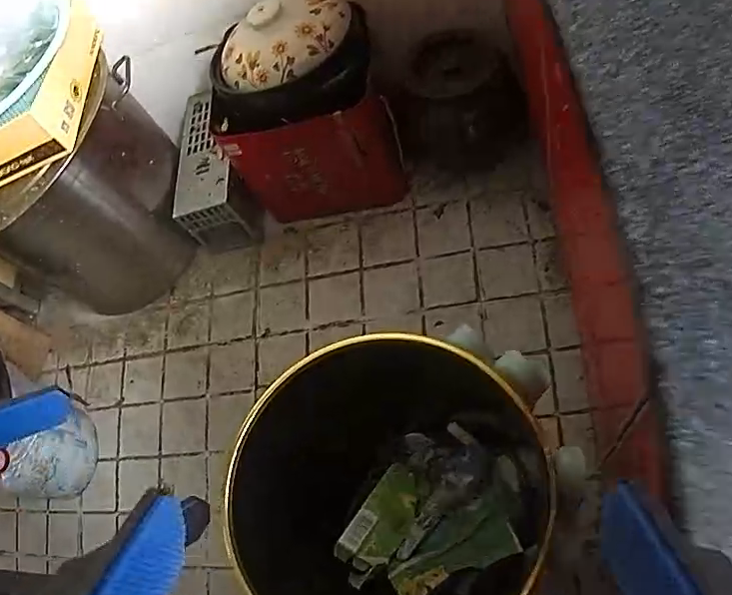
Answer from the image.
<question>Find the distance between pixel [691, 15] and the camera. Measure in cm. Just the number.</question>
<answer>17.8</answer>
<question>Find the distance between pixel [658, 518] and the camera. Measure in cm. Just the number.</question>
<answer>9.5</answer>
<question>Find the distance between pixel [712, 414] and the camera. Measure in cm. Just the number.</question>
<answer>13.2</answer>
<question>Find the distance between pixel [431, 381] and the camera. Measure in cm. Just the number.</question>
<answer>51.2</answer>
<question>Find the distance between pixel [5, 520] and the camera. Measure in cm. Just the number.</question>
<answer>110.0</answer>
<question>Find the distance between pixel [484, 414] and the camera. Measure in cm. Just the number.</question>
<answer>51.7</answer>
